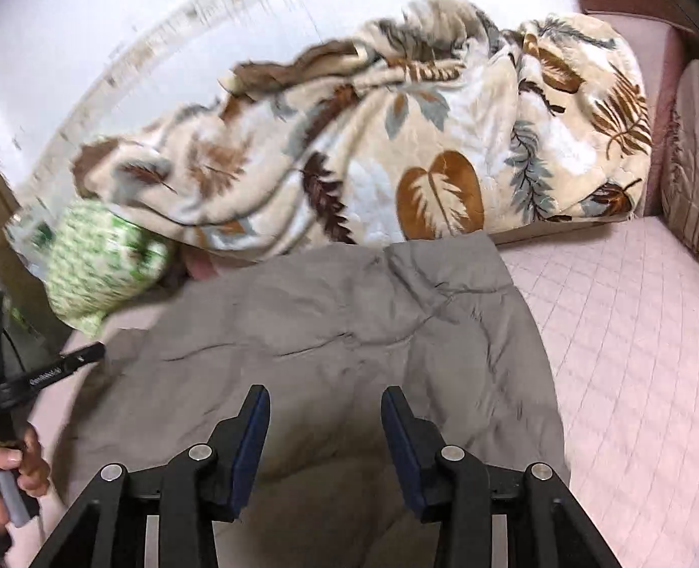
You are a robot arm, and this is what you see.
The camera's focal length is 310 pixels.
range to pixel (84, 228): 16.9 inches.
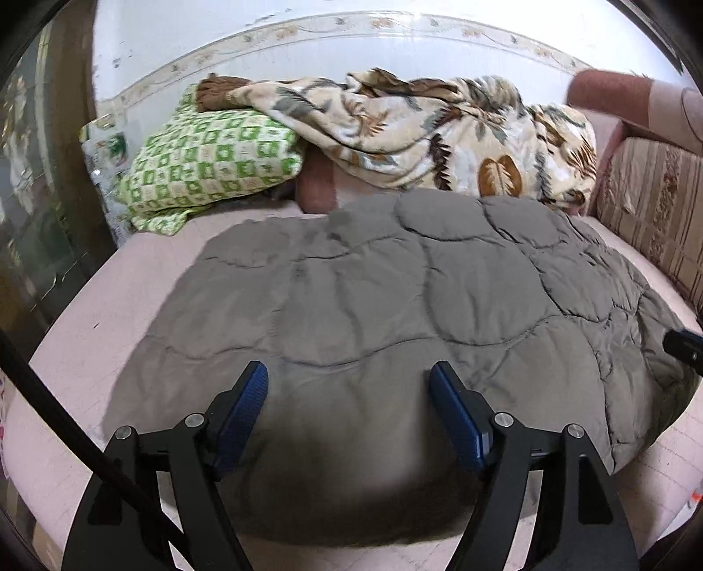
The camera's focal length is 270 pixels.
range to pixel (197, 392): 5.2 inches.
